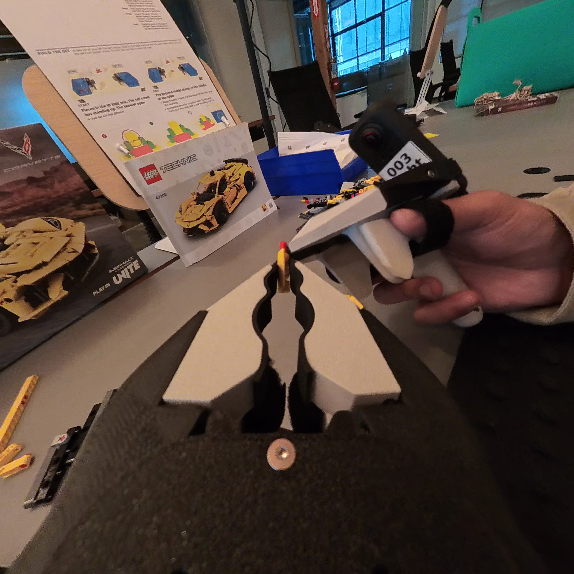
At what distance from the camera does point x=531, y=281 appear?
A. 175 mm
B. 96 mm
A

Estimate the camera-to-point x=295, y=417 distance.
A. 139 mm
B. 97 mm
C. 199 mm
C

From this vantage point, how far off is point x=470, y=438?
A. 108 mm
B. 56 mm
B

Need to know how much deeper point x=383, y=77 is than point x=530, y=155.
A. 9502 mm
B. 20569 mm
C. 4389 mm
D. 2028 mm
C

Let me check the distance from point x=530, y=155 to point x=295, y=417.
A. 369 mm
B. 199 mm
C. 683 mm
C

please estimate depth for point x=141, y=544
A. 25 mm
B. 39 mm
B

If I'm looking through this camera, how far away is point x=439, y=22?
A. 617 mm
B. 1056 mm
B

